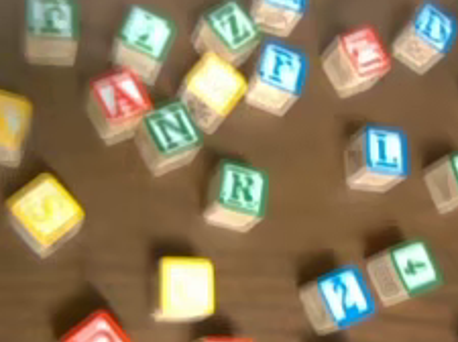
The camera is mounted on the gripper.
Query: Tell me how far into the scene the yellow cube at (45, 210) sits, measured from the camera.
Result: About 366 millimeters.
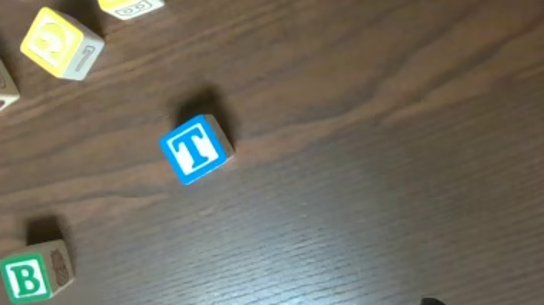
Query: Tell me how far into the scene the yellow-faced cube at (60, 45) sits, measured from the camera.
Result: About 264 millimeters.
